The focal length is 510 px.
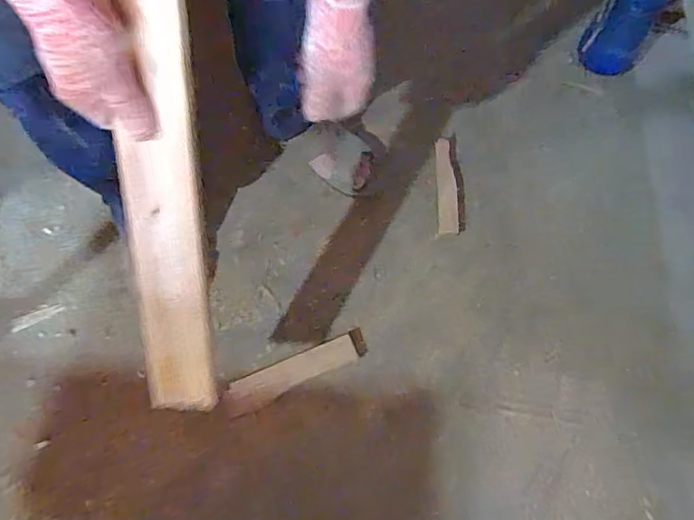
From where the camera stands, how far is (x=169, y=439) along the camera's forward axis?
0.713m

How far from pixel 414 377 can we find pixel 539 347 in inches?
7.59

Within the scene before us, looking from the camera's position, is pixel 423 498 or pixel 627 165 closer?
pixel 423 498

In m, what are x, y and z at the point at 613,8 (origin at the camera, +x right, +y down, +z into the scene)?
(0.504, -0.477, 0.937)

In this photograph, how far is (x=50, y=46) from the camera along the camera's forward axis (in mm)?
393

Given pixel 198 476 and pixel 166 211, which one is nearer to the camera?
pixel 166 211

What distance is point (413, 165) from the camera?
877 millimetres

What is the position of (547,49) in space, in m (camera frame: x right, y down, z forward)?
(0.403, -0.423, 0.996)

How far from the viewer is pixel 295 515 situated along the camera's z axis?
67.0cm

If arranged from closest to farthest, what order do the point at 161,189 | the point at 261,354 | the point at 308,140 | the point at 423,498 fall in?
the point at 161,189 < the point at 423,498 < the point at 261,354 < the point at 308,140

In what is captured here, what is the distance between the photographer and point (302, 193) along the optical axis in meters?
0.849

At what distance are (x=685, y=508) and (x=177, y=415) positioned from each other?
2.224ft

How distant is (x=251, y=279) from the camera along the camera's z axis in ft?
2.625

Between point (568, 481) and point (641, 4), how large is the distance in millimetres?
830

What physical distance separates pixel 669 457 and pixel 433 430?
1.036 feet

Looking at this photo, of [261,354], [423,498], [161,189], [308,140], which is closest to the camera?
[161,189]

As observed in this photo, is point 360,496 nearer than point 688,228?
Yes

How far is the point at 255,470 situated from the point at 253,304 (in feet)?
0.762

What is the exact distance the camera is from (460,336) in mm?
752

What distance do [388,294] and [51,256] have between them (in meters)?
0.530

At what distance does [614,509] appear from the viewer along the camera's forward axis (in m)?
0.667

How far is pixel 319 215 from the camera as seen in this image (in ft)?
2.749

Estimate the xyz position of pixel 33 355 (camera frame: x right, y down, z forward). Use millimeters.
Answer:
(-446, 136, 740)
